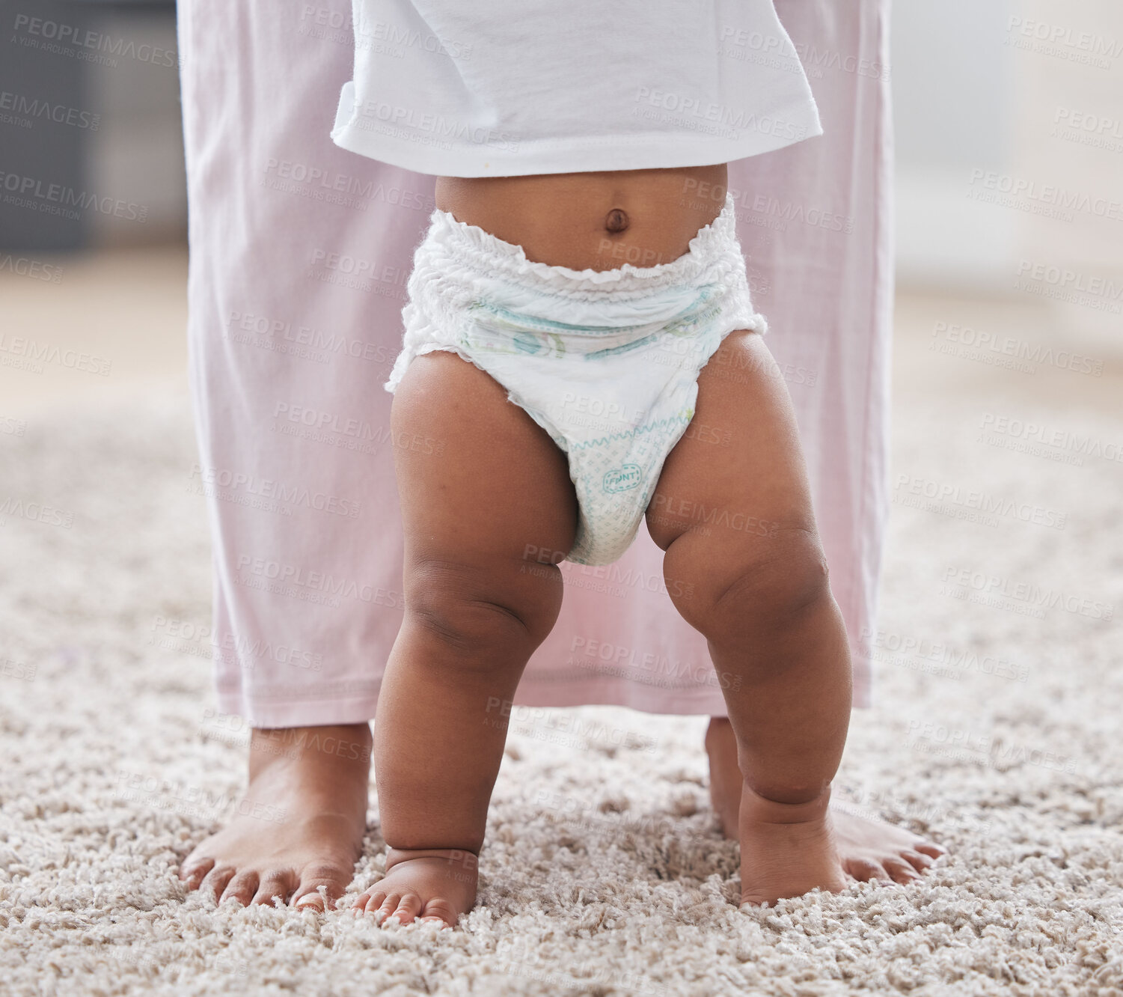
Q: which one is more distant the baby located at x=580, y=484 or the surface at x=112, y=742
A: The surface at x=112, y=742.
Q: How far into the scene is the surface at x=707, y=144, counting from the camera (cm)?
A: 110 cm.
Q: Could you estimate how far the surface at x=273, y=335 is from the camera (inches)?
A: 51 in.
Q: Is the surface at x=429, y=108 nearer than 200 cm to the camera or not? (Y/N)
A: Y.
